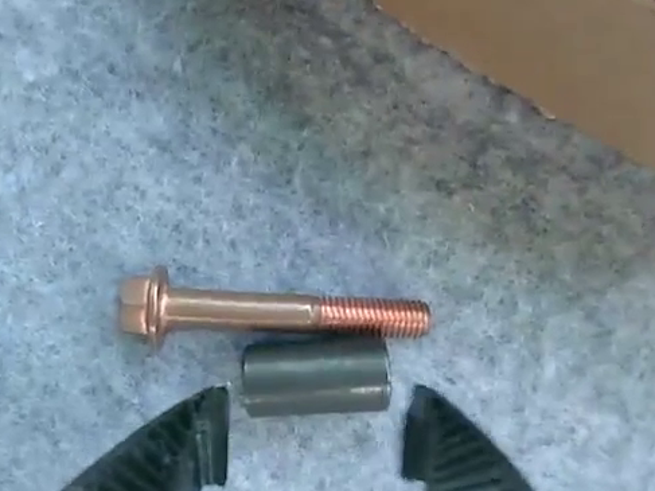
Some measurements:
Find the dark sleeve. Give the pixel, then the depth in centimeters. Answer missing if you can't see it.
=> (315,380), 14.9 centimetres
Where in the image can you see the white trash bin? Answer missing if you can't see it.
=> missing
